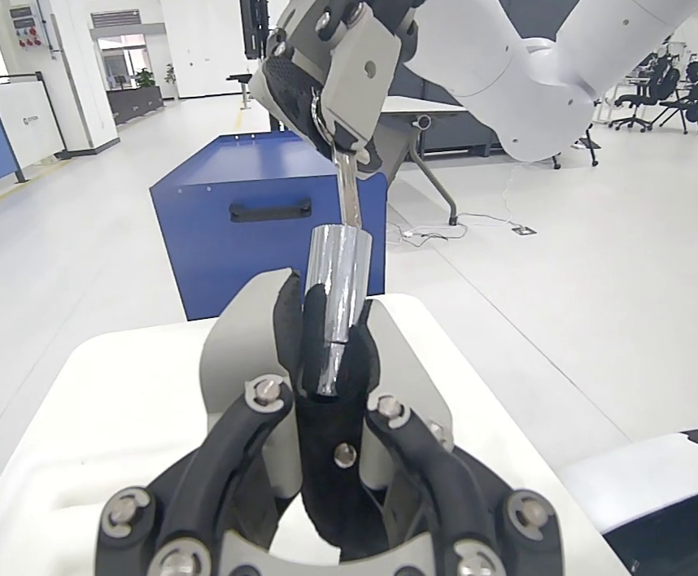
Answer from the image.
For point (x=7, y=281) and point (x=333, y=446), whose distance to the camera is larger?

point (x=7, y=281)

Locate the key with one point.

(x=349, y=198)

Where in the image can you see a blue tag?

no blue tag in view

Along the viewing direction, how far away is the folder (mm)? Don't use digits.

no folder visible

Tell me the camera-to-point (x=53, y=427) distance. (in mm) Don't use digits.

four hundred fifty-nine millimetres

